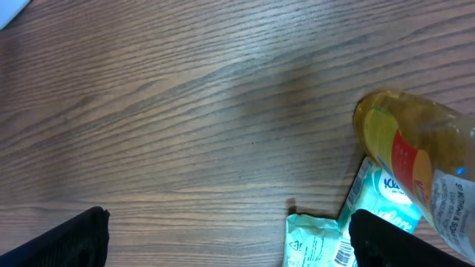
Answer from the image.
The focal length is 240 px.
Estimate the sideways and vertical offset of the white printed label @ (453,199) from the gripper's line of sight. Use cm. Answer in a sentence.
Move the gripper 8.1 cm right and 1.2 cm up.
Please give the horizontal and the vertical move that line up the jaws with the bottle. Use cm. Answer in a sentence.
Slide 8.8 cm right and 2.2 cm up.
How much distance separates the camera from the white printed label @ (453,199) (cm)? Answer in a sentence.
The white printed label @ (453,199) sits about 8.8 cm away.
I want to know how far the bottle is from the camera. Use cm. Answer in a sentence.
The depth is 11.6 cm.
